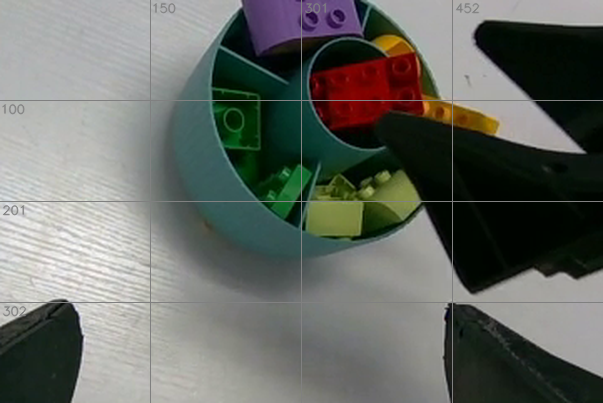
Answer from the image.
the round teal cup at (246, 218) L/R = left
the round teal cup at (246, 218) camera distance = 35.1 centimetres
